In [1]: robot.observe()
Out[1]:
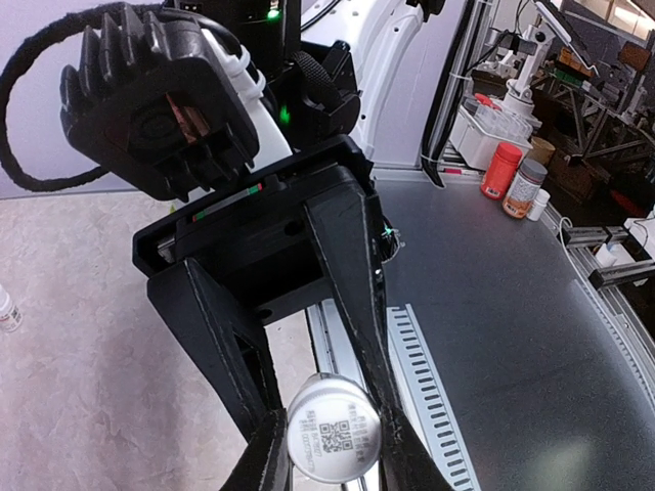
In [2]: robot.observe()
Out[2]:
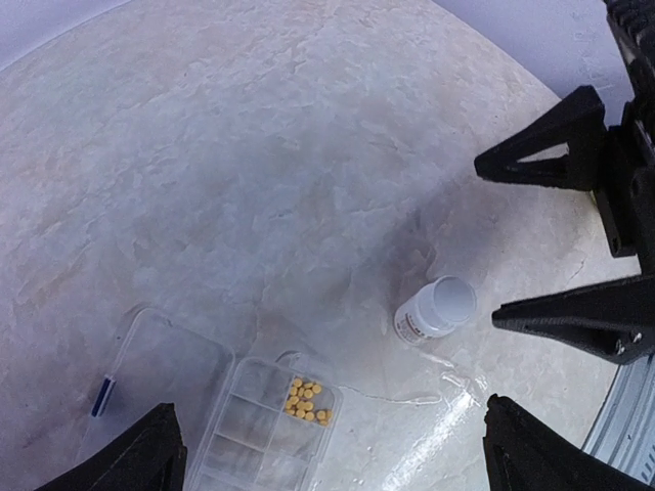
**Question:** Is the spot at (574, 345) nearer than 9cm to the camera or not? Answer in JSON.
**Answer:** {"answer": false}

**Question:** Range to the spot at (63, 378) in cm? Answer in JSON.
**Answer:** {"answer_cm": 18.2}

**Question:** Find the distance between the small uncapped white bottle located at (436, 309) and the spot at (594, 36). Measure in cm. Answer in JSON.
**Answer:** {"answer_cm": 52.6}

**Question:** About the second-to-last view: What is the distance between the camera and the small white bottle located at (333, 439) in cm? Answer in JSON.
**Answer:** {"answer_cm": 8.1}

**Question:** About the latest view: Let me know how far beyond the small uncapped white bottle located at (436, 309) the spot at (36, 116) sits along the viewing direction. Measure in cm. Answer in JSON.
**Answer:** {"answer_cm": 7.2}

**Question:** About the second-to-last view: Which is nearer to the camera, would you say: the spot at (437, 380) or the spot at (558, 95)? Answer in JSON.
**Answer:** {"answer": "spot at (437, 380)"}

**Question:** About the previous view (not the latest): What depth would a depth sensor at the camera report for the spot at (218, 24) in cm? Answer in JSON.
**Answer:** {"answer_cm": 8.1}

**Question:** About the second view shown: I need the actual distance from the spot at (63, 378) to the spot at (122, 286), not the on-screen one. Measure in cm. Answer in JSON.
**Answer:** {"answer_cm": 7.7}

